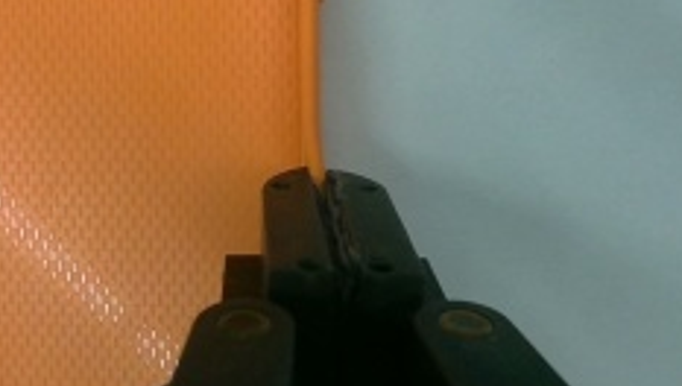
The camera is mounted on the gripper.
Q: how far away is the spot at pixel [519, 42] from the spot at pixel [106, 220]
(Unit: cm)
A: The direct distance between the spot at pixel [106, 220] and the spot at pixel [519, 42] works out to 7.9cm.
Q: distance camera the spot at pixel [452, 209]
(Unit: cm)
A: In this image, the depth of the spot at pixel [452, 209] is roughly 12.4cm.
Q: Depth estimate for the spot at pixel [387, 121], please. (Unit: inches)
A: The spot at pixel [387, 121] lies at roughly 4.8in from the camera.
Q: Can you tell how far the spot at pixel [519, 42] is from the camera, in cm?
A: The distance from the camera to the spot at pixel [519, 42] is 11.8cm.
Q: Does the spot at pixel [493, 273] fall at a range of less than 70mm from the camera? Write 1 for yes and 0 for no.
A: 0
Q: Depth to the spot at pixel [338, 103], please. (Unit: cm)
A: The estimated depth of the spot at pixel [338, 103] from the camera is 12.0cm.
